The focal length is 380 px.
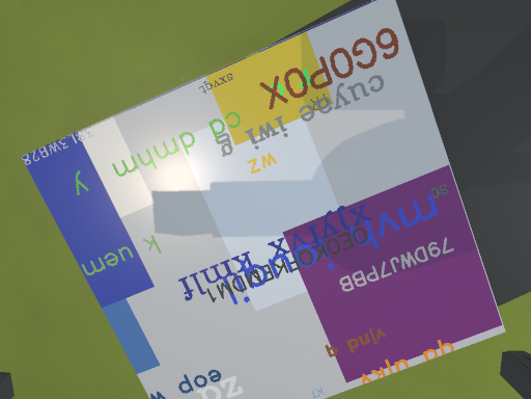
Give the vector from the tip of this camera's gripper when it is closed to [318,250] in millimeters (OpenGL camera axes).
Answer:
(23, 14, -84)

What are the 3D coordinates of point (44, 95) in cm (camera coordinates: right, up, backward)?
(-12.8, 6.1, -22.2)

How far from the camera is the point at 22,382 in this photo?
0.840 feet

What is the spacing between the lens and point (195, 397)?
177 millimetres

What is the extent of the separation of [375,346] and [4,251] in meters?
0.226

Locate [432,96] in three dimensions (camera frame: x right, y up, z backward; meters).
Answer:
(0.096, 0.060, -0.221)

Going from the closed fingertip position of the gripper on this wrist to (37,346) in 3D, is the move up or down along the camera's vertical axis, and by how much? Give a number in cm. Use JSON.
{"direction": "down", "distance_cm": 6.0}

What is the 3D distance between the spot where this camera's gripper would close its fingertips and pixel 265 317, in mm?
91

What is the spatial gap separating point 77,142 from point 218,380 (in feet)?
0.396

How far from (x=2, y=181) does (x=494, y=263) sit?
308mm

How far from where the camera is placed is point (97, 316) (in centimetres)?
24.7

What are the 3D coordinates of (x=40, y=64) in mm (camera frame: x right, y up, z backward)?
(-130, 78, -219)

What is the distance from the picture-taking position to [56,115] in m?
0.225

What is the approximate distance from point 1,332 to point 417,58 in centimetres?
31.0

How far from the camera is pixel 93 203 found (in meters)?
0.160

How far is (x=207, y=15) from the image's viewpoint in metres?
0.215

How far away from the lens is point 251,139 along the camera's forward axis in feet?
0.510

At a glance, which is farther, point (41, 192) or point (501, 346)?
point (501, 346)

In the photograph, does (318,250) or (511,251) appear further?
(511,251)

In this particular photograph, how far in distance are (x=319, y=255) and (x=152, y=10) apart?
16.4 cm

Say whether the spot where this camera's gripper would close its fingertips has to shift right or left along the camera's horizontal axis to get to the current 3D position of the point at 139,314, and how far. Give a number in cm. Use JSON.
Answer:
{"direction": "left", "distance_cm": 5.5}

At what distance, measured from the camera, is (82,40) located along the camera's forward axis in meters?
0.217

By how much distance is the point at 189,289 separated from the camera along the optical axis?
0.167 m

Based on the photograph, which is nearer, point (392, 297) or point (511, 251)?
point (392, 297)

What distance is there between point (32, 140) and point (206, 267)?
0.472 feet
